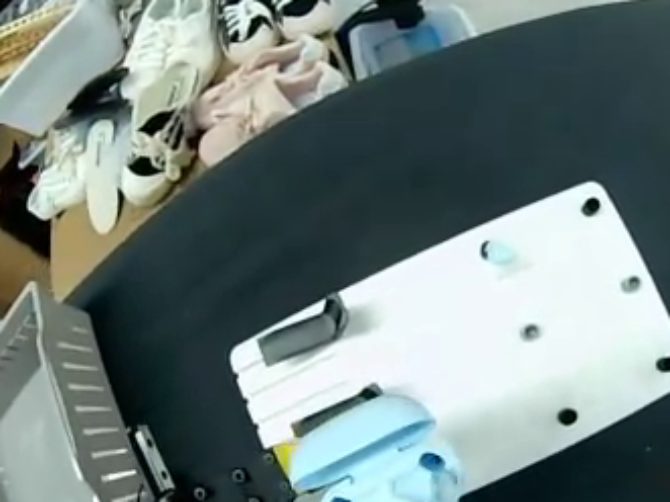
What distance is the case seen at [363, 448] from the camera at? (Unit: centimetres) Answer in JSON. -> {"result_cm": 11.2}
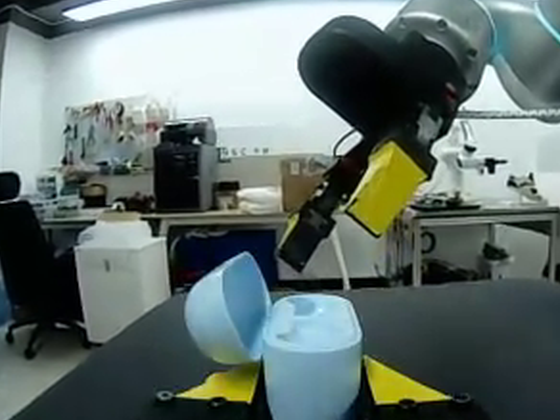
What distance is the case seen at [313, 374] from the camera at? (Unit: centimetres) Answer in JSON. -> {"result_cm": 8.2}
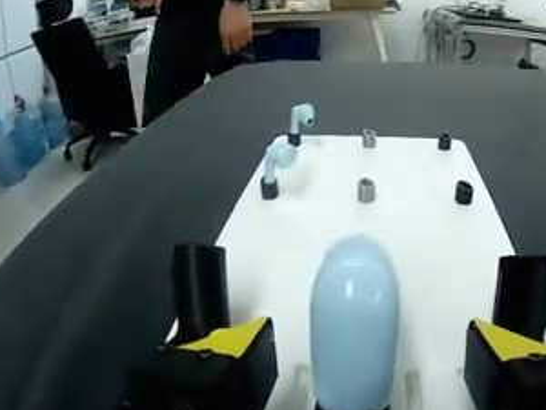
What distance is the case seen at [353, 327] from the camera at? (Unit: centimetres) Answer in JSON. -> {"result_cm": 8.9}
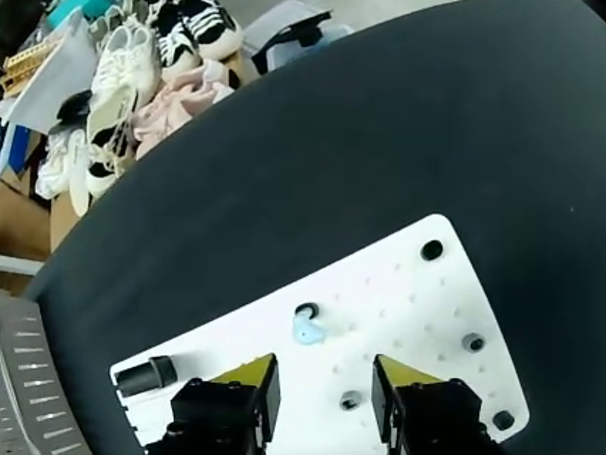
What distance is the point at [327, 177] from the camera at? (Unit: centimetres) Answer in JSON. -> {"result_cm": 19.8}
